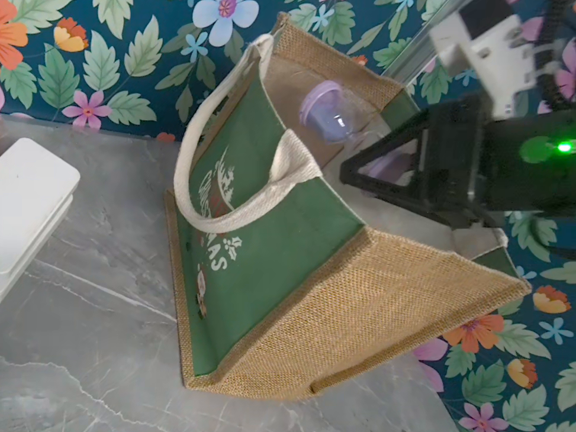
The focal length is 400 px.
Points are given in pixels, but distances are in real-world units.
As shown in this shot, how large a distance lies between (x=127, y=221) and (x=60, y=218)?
0.09 meters

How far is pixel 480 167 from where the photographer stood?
0.969 ft

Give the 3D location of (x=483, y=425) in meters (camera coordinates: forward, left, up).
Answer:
(0.682, -0.297, -0.313)

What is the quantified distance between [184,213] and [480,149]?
219 millimetres

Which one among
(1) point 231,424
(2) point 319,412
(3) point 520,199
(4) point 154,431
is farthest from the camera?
(2) point 319,412

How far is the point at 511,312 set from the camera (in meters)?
0.67

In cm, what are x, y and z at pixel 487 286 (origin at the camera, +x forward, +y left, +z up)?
(35.1, -14.8, -5.5)

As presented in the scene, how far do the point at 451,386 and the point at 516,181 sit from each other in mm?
530

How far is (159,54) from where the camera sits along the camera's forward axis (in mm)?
483

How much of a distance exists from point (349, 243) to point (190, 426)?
0.747ft

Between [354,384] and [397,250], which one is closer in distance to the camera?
[397,250]

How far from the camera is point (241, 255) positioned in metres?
0.34

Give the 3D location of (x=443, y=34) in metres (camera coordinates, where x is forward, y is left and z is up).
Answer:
(0.330, -0.101, 0.116)

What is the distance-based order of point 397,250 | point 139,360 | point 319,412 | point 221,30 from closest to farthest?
point 397,250
point 139,360
point 319,412
point 221,30

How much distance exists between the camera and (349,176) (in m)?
0.33

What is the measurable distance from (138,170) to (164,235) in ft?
0.32

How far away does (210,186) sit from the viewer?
36.1 cm

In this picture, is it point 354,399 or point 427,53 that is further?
point 427,53

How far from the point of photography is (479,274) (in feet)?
1.08

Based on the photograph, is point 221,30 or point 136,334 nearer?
point 136,334

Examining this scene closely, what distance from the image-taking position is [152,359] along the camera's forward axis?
1.182 feet

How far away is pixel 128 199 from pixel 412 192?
0.31 m

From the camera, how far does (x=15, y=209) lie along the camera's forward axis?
0.971 feet
